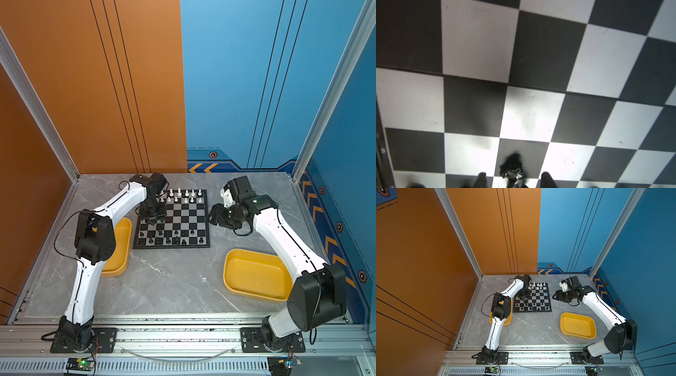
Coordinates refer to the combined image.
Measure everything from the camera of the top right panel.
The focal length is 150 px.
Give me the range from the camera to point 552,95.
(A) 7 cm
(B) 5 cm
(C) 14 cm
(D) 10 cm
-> D
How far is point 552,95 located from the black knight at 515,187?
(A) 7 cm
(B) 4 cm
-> A
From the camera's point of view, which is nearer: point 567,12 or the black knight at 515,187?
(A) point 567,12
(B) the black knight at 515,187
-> A
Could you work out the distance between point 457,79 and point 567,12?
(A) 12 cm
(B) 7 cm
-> B
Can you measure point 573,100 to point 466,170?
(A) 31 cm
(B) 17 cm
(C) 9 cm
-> C
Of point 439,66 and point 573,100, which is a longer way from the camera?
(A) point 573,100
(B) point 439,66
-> A
